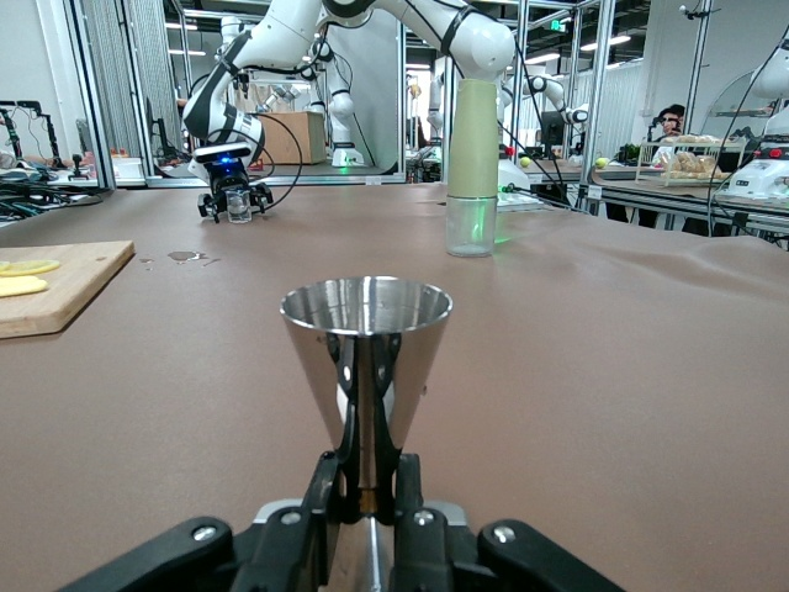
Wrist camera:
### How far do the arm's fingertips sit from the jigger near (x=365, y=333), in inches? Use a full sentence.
The separation between the fingertips and the jigger near (x=365, y=333) measures 3.1 inches.

